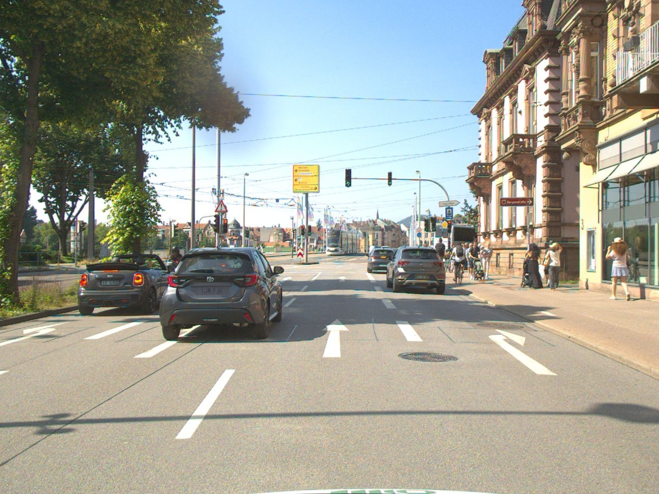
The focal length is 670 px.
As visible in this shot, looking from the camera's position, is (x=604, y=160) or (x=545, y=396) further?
(x=604, y=160)

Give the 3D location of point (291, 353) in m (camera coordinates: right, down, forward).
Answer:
(-0.53, 1.42, 9.36)

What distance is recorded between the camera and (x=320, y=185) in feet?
188

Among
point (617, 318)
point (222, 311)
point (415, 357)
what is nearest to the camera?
point (415, 357)

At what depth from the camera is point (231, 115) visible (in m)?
26.8

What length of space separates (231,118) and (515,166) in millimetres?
14000

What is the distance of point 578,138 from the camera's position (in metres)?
22.7

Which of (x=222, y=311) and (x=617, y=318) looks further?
(x=617, y=318)

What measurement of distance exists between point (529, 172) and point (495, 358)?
22.8 m

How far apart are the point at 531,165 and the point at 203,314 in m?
23.5

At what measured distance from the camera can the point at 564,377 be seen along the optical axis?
25.9ft

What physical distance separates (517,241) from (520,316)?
1922cm

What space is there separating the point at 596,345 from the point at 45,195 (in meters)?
53.5

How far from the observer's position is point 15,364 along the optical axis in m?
8.89

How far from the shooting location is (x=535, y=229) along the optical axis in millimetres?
30358

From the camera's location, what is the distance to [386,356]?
357 inches

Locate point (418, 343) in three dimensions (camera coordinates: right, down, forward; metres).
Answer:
(1.41, 1.45, 10.54)

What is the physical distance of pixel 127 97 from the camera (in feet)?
61.3

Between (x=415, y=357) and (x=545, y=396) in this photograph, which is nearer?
(x=545, y=396)

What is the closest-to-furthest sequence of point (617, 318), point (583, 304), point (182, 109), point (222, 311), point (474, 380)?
point (474, 380) < point (222, 311) < point (617, 318) < point (583, 304) < point (182, 109)

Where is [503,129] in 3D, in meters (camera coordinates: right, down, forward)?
(9.74, -6.29, 36.84)

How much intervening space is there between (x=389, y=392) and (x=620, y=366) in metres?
3.80

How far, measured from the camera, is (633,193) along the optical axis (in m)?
21.2
